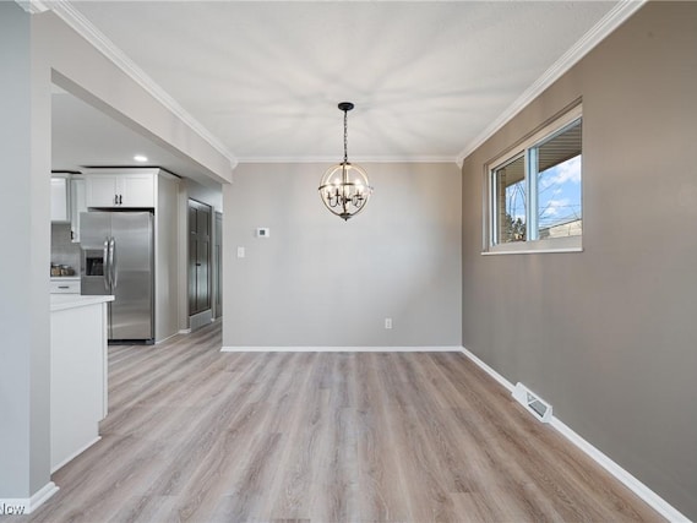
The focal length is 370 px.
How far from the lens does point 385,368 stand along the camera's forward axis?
394cm

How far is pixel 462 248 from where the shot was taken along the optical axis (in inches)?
183

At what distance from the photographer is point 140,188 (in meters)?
5.09

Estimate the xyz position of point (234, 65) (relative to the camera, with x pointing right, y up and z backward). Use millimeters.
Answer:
(-737, 1268, -2421)

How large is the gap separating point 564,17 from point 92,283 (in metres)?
5.60

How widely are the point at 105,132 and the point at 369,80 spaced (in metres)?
2.75

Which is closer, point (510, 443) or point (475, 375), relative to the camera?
point (510, 443)

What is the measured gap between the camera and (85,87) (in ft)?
6.61

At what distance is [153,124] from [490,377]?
361 cm

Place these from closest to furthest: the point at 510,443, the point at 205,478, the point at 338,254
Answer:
1. the point at 205,478
2. the point at 510,443
3. the point at 338,254

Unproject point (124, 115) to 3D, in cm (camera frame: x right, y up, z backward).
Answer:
(-145, 94, -241)

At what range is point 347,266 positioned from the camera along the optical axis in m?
4.67

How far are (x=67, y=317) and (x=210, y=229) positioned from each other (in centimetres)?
526

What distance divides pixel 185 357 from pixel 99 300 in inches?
90.7

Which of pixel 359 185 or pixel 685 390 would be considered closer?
pixel 685 390

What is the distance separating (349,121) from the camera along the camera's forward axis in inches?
134

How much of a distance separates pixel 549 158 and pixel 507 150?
22.8 inches

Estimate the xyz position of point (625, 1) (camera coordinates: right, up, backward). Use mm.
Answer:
(1346, 1262, -1822)

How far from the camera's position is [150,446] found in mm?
2258

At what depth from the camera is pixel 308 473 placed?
1.97m

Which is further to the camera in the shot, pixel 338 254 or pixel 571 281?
pixel 338 254

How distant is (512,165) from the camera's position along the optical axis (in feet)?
11.6

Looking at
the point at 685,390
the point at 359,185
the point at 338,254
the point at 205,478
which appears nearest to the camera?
the point at 685,390
